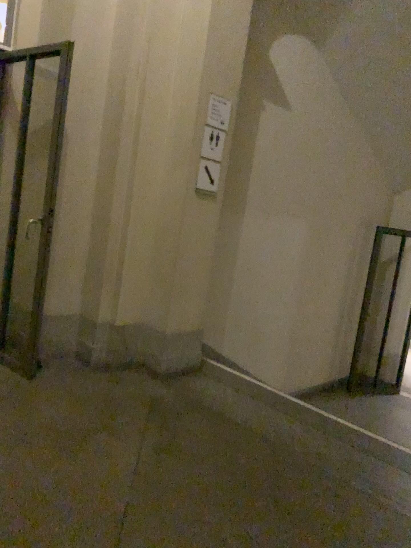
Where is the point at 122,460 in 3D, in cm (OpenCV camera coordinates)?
(-39, 91, 218)

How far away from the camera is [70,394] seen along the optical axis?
111 inches

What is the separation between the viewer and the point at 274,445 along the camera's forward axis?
2.56 metres

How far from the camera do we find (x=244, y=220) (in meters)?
4.23

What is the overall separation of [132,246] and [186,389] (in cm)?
109

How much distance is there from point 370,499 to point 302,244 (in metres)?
3.07

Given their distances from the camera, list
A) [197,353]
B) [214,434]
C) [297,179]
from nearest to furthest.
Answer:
[214,434] → [197,353] → [297,179]

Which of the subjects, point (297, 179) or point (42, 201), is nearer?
point (42, 201)

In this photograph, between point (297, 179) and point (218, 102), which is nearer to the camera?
point (218, 102)

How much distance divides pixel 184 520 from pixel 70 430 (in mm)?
852

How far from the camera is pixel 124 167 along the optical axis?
3182mm

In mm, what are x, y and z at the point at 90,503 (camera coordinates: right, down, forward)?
(-457, 935, 1830)

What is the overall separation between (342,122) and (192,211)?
261cm

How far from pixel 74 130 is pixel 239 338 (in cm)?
244

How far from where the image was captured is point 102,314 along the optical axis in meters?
3.32

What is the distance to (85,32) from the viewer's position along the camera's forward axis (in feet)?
10.4

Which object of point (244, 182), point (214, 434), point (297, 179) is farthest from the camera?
point (297, 179)

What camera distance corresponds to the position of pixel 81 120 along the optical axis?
10.6 feet

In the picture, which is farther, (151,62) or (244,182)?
(244,182)

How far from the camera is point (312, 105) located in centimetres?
466

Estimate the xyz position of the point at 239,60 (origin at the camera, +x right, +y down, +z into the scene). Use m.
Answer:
(0.26, -1.53, 3.38)

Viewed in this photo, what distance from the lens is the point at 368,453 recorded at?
2650 millimetres

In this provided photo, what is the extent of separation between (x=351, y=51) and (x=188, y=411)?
378 centimetres
